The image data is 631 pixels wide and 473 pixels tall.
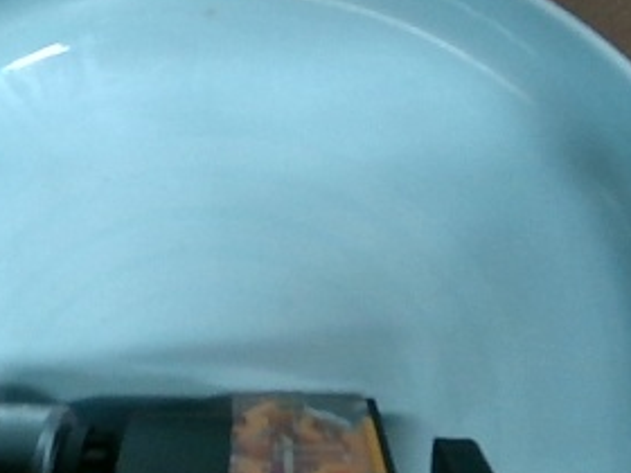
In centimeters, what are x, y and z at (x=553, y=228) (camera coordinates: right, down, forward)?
(3.8, -0.2, 14.4)

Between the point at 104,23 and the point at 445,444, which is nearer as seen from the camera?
the point at 104,23

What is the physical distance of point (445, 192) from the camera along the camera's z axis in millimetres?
142

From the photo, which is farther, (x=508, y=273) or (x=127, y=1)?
(x=508, y=273)

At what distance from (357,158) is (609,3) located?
4.8cm

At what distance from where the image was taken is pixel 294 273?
0.146 meters

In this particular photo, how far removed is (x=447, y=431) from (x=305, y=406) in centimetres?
2.7

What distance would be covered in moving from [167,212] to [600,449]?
0.084 metres

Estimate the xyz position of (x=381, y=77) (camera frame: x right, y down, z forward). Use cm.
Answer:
(1.0, -2.4, 13.3)

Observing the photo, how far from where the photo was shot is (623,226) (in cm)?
14.3

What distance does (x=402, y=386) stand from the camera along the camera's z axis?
154 millimetres

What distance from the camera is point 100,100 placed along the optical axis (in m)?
0.132

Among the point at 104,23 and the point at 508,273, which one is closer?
the point at 104,23

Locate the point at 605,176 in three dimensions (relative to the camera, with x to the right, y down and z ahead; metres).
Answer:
(0.044, -0.010, 0.139)

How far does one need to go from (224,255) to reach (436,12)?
51 mm

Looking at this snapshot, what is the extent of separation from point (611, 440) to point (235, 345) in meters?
0.066

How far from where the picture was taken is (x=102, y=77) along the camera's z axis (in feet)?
0.429

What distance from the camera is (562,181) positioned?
14.0 centimetres

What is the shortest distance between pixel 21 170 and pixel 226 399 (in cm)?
5.3

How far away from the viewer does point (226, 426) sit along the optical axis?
0.457 ft

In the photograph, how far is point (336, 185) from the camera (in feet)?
0.462
